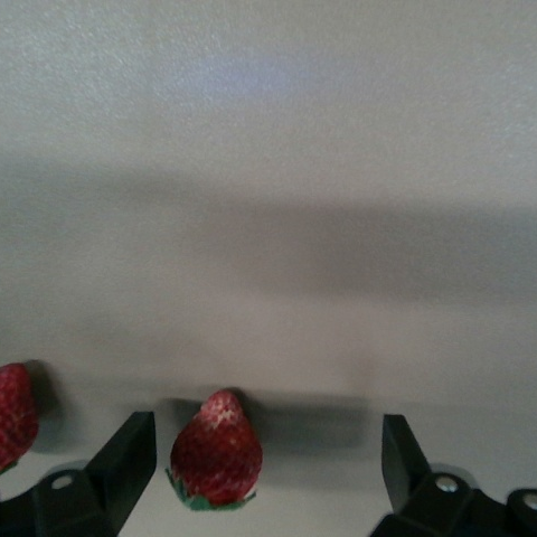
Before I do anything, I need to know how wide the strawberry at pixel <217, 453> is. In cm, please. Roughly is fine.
3
